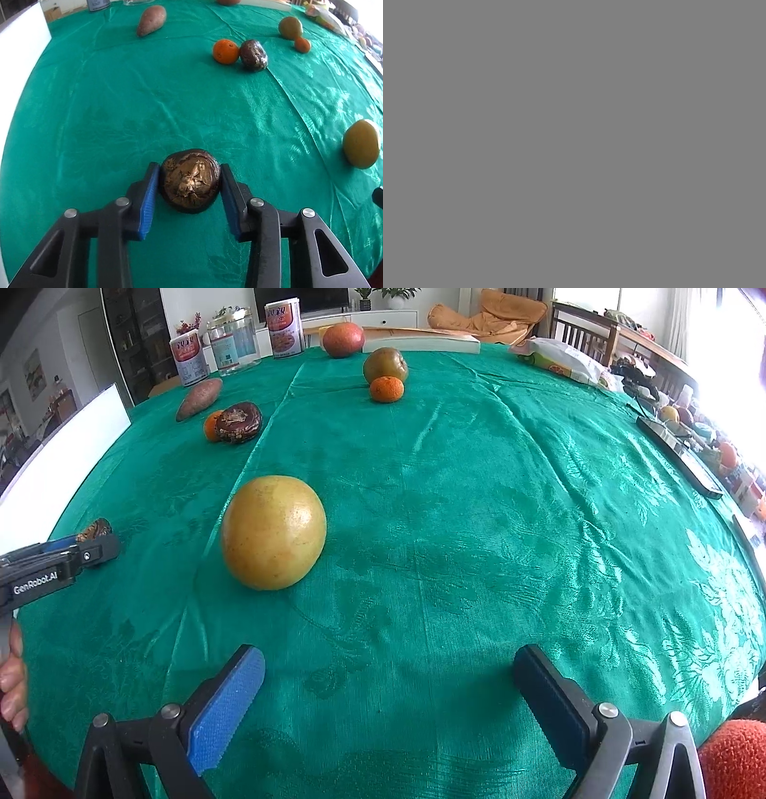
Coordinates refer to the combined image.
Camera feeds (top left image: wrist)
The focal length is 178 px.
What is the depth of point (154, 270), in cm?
8.3
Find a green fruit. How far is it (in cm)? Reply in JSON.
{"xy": [289, 27], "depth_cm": 25.1}
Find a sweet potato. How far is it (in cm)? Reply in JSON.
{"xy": [152, 20], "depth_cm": 23.0}
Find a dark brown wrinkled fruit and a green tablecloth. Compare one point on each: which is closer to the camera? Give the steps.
Dark brown wrinkled fruit: pixel (189, 184), depth ~ 9.5 cm
Green tablecloth: pixel (133, 110), depth ~ 15.8 cm
Depths: 9.5 < 15.8
Closer to the camera: dark brown wrinkled fruit
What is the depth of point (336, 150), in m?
0.137
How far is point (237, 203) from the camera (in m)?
0.077
